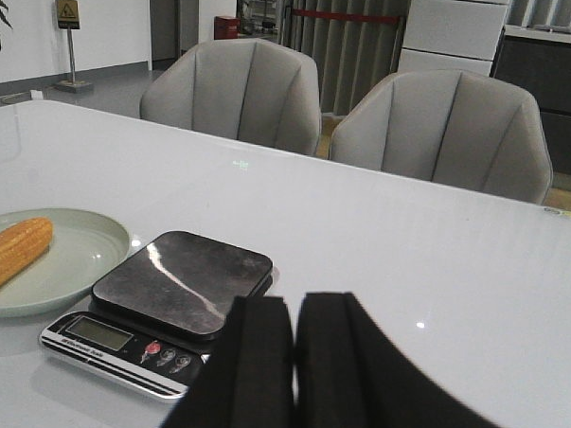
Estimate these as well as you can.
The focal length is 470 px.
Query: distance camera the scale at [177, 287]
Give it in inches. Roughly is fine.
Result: 18 inches
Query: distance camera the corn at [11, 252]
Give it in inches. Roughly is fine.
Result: 19 inches
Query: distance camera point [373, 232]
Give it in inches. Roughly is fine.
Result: 26 inches
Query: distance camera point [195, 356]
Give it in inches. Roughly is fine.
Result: 15 inches
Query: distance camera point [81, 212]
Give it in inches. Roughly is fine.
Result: 23 inches
